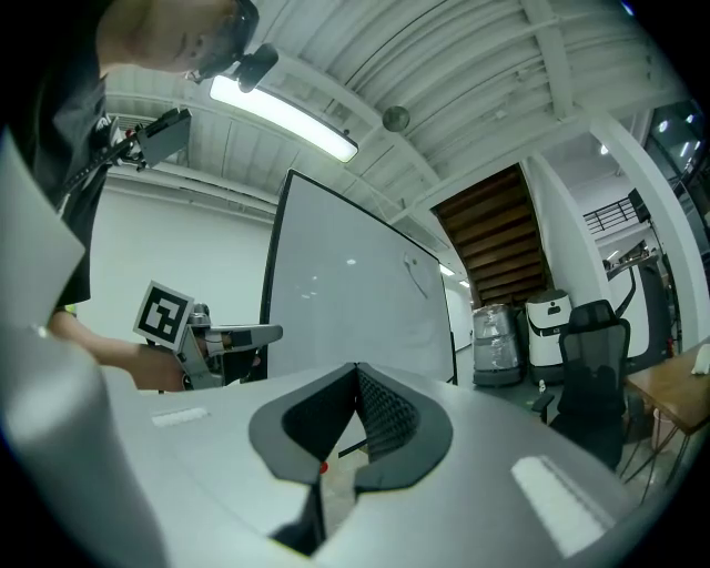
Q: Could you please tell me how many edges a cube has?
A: A cube has twelve edges.
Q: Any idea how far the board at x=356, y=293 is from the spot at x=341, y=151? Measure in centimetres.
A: roughly 124cm
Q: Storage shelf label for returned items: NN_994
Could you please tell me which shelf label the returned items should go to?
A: NN_994
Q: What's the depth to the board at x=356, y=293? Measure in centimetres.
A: roughly 56cm
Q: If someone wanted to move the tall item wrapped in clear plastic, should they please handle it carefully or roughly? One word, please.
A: Carefully
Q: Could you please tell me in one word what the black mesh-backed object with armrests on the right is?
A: Chair
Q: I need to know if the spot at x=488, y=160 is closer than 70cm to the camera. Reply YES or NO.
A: NO
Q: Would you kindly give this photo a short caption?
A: Gripper view of a bright workspace
